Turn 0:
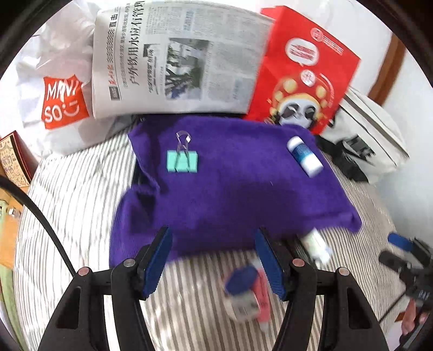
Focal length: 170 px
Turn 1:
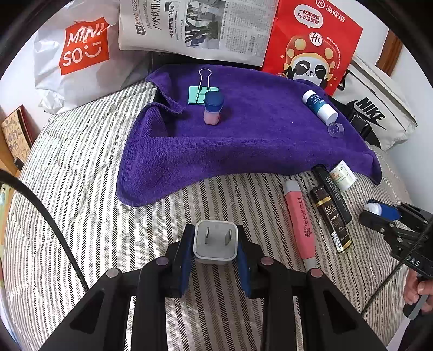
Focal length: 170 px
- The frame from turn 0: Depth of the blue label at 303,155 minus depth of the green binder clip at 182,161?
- Roughly 45mm farther from the camera.
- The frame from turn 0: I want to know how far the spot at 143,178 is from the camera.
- Its depth is about 187mm.
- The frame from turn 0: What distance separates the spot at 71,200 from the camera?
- The camera is 176mm from the spot at 71,200.
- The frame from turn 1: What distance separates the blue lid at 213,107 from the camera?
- I'd say 162mm.
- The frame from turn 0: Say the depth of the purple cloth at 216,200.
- 214mm or so.
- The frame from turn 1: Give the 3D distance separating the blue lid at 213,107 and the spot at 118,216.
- Just about 141mm.
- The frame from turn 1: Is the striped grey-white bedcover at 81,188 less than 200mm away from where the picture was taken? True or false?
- true
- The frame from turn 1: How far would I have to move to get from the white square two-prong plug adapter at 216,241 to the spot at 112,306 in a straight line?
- Somewhere around 70mm.
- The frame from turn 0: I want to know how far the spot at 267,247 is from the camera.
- Maybe 86mm.
